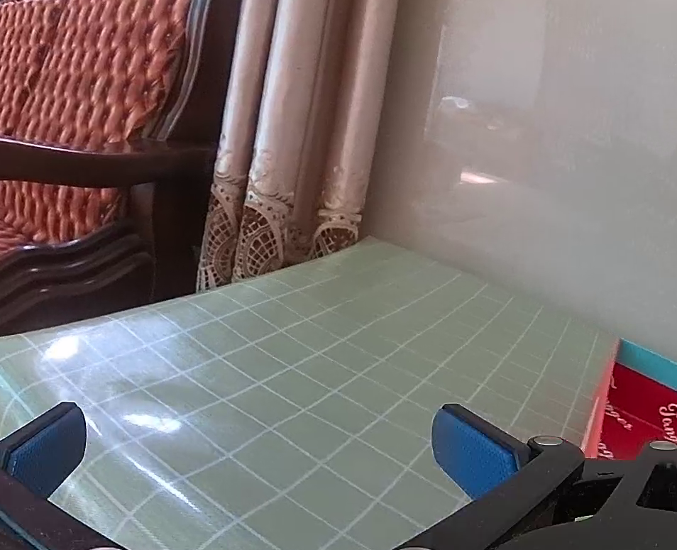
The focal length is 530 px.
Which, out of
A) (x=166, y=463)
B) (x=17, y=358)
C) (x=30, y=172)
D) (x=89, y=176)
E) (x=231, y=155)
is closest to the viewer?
(x=166, y=463)

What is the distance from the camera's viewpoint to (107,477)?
0.219 meters

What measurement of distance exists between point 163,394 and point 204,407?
0.026 m

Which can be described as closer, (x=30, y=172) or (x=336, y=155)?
(x=30, y=172)

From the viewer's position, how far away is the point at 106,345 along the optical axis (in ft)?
1.057

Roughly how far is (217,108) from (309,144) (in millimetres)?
171

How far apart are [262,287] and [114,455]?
251mm

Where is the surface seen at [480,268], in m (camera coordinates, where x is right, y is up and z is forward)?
(0.193, 0.009, 0.701)

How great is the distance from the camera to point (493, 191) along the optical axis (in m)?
0.676

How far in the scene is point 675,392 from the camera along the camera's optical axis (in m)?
0.370

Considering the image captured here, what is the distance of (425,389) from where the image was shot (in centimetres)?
37.2

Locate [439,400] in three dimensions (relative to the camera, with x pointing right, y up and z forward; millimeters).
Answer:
(72, -87, 361)

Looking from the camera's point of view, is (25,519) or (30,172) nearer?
(25,519)

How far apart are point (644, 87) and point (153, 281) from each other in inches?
29.22

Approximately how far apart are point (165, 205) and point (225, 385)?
48.8cm

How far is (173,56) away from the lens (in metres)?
0.736

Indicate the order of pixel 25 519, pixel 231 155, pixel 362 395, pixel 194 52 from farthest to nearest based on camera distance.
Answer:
pixel 194 52 > pixel 231 155 > pixel 362 395 > pixel 25 519

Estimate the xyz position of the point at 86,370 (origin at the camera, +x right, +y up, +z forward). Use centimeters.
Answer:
(-15.1, -5.9, 29.2)

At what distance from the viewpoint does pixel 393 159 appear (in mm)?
746

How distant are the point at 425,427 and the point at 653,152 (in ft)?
1.538

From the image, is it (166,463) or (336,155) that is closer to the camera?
(166,463)

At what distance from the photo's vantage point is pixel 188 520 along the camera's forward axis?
0.681 feet

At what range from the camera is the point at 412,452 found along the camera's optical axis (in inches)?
11.74
